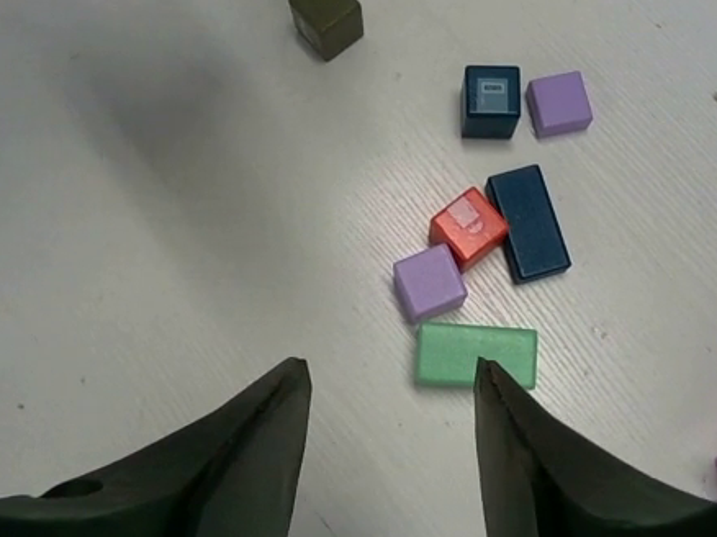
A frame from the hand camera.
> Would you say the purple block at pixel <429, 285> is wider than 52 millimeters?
No.
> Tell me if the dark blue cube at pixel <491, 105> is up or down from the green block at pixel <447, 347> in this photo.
Up.
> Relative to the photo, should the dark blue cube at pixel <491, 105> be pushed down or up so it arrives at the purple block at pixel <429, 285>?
Down.
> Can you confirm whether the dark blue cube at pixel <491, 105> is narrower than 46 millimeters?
Yes.
